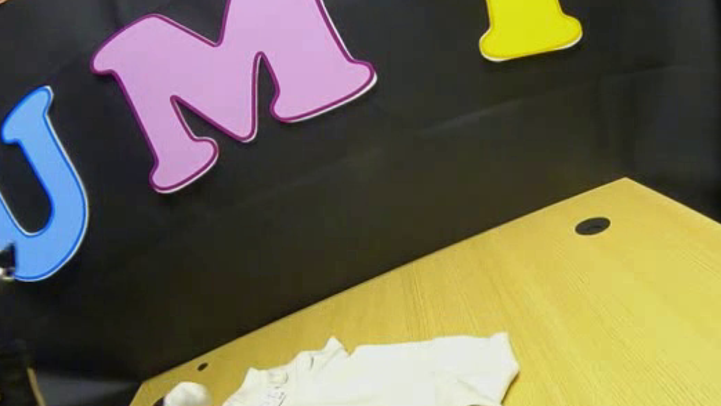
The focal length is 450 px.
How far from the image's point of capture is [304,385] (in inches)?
20.88

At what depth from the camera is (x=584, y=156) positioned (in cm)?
69.5

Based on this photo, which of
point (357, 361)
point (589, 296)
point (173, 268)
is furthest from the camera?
point (173, 268)

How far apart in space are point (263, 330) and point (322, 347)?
0.210 metres

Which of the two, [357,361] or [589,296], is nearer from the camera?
[589,296]

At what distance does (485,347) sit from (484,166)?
1.196ft

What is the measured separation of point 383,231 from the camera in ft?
2.404

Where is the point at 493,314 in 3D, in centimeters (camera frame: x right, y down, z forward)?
(16.1, 15.3, 50.5)

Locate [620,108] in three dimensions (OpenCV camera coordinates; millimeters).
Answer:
(424, -207, 654)

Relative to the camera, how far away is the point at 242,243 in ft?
2.348

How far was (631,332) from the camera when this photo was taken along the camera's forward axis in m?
0.355

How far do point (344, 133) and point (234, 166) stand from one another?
6.85 inches

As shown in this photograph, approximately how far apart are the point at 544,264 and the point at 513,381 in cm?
23.7

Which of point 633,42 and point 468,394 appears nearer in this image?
point 468,394

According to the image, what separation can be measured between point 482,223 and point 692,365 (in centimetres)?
48.7

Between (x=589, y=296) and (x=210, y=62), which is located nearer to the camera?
(x=589, y=296)

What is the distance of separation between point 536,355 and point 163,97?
0.629 meters

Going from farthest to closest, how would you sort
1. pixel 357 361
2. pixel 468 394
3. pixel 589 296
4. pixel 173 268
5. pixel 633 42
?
pixel 173 268 → pixel 633 42 → pixel 357 361 → pixel 589 296 → pixel 468 394

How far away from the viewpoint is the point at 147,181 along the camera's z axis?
64.7cm

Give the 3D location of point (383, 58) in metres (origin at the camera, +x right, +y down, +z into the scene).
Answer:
(0.018, -0.235, 0.609)

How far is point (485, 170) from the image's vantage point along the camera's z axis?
0.698 meters

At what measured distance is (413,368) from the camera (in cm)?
46.4

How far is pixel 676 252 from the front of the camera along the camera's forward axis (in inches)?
17.25
